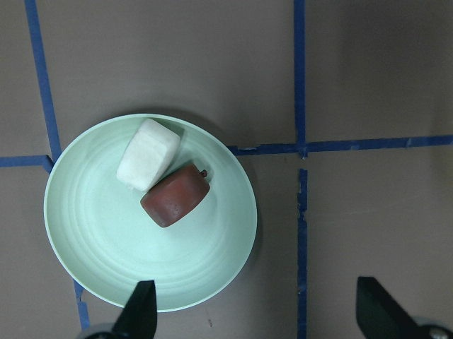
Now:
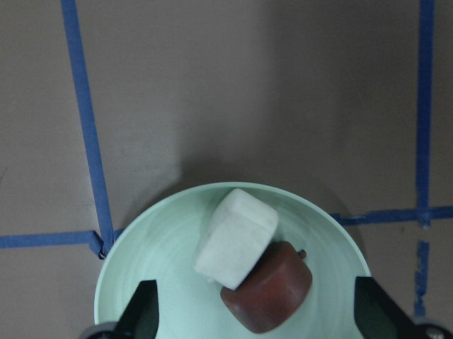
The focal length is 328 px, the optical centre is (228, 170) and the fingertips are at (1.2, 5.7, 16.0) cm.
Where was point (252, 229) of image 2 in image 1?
[155, 144]
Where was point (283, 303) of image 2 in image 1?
[182, 202]
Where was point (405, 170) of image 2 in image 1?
[287, 113]
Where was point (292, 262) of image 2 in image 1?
[191, 174]
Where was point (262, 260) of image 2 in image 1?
[170, 174]
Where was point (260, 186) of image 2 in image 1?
[166, 117]
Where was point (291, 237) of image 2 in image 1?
[199, 162]
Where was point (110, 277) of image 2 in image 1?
[57, 187]
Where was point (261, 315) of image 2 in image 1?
[165, 210]
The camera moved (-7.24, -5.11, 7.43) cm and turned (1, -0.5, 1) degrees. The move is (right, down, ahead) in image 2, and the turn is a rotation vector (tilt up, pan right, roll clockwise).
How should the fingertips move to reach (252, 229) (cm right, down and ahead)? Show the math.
In image 1: (155, 144)
Lens distortion: small
Corrected for the turn = (155, 144) rotated by (-1, 0.5, -1) degrees = (158, 151)
Shift in x = 158 - 252 = -94 px
Pixels from centre = 158 - 228 = -70 px
Depth = (focal length * move right - pixels from centre * move ahead) / shift = (328 * (-7.24) - (-70) * 7.43) / (-94) = (-2374.72 - (-520.1)) / (-94) = -1854.62 / (-94) = 19.7 cm
Right of the camera = (x - centre x) * depth / focal length = (252 - 228) * 19.7 / 328 = 1.4 cm
Down from the camera = (y - centre y) * depth / focal length = (229 - 170) * 19.7 / 328 = 3.5 cm
Offset = (right, down, depth) - fingertips = (1.4, 3.5, 19.7) - (1.2, 5.7, 16.0) = (0.2, -2.2, 3.7) cm
Would the fingertips close on that exact spot? no
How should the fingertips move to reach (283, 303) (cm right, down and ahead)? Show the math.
In image 1: (182, 202)
Lens distortion: small
Corrected for the turn = (182, 202) rotated by (-1, 0.5, -1) degrees = (185, 209)
Shift in x = 185 - 283 = -98 px
Pixels from centre = 185 - 228 = -43 px
Depth = (focal length * move right - pixels from centre * move ahead) / shift = (328 * (-7.24) - (-43) * 7.43) / (-98) = (-2374.72 - (-319.49)) / (-98) = -2055.23 / (-98) = 21.0 cm
Right of the camera = (x - centre x) * depth / focal length = (283 - 228) * 21.0 / 328 = 3.5 cm
Down from the camera = (y - centre y) * depth / focal length = (303 - 170) * 21.0 / 328 = 8.5 cm
Offset = (right, down, depth) - fingertips = (3.5, 8.5, 21.0) - (1.2, 5.7, 16.0) = (2.3, 2.8, 5.0) cm
Would the fingertips close on that exact spot? no
